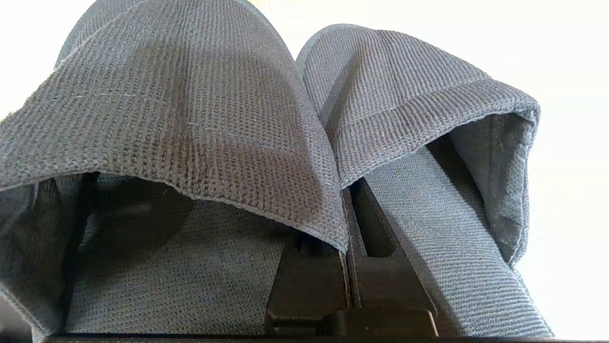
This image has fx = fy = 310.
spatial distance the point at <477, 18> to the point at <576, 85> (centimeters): 21.1
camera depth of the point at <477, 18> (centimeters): 49.8
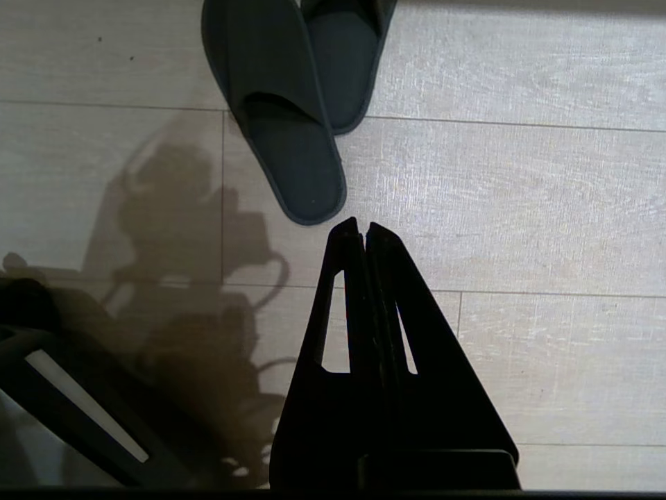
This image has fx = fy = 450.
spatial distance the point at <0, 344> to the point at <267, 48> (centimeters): 33.8
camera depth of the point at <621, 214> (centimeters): 53.4
